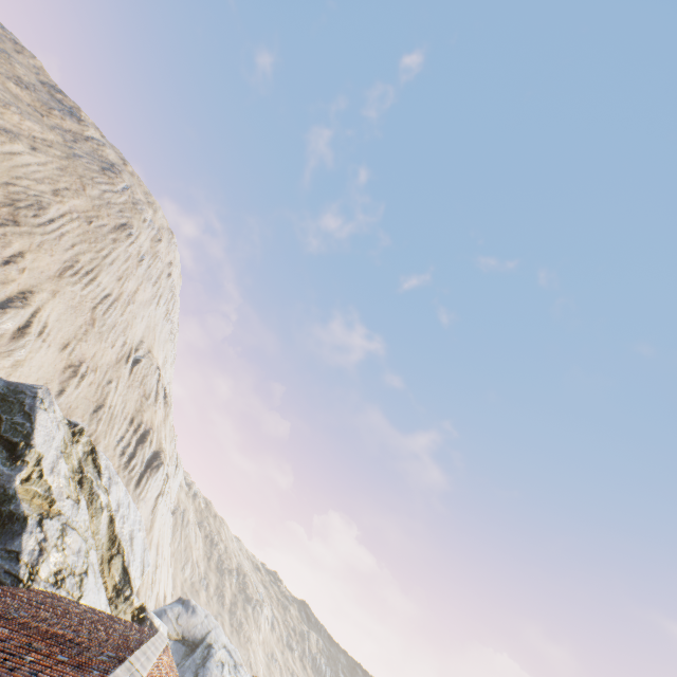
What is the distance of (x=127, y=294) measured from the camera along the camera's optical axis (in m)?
52.1

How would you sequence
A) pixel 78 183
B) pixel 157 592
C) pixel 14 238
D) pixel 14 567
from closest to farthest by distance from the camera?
pixel 14 567, pixel 14 238, pixel 157 592, pixel 78 183

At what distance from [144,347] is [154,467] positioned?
20.9m

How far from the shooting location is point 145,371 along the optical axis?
51.5 metres

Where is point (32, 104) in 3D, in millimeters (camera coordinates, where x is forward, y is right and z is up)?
(48750, -44104, 33744)

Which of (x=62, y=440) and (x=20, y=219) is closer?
(x=62, y=440)

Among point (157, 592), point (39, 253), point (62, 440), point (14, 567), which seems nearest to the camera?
point (14, 567)

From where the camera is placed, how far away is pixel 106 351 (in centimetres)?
4312

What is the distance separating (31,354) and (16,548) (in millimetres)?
25931

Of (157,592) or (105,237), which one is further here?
(105,237)

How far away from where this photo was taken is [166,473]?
4662 cm

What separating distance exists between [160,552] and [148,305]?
39043 mm

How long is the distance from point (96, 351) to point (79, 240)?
14608mm

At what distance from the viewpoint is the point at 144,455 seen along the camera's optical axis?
42.3 metres

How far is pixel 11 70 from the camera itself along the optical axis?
49.0 m

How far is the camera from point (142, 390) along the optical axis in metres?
49.2

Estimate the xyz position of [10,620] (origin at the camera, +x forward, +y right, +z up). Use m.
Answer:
(6.02, -5.84, -5.01)

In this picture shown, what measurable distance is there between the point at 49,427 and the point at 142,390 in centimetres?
3793

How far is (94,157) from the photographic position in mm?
56781

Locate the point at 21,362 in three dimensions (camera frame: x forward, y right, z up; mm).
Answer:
(29047, -27186, -2042)

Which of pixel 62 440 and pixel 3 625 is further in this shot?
pixel 62 440

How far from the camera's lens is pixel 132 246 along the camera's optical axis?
5516 cm

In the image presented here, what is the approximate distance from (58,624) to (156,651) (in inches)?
112
